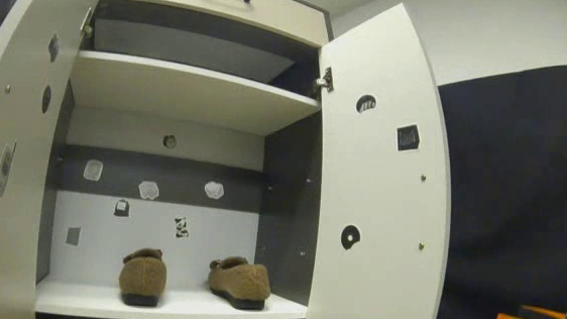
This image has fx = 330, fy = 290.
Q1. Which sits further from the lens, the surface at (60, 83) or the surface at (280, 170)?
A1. The surface at (280, 170).

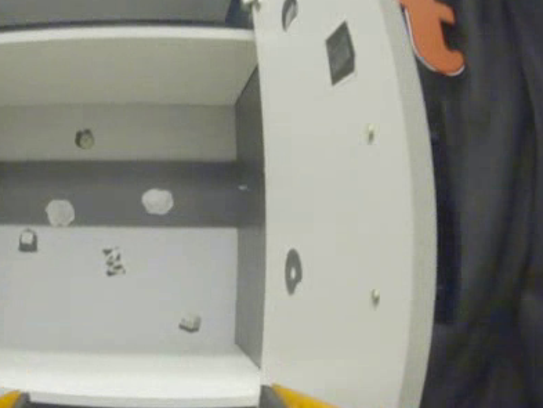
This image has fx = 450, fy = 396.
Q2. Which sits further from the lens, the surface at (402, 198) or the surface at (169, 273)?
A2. The surface at (169, 273).

